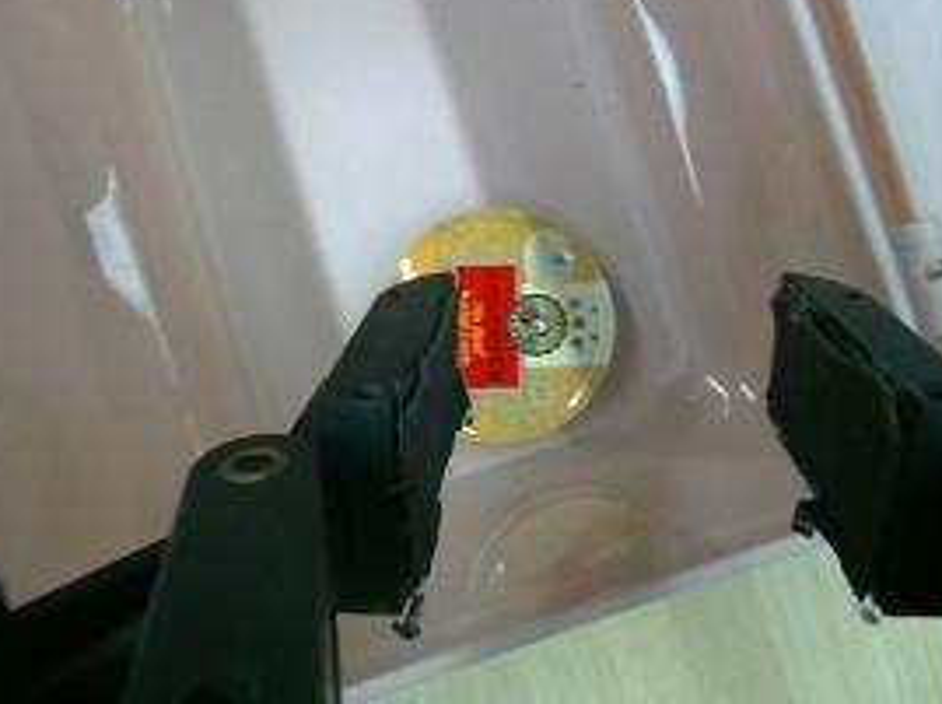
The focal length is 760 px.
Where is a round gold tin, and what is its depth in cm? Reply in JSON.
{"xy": [537, 313], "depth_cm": 22.3}
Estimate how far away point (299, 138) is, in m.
0.246
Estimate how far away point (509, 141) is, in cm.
25.1
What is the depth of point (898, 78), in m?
0.148
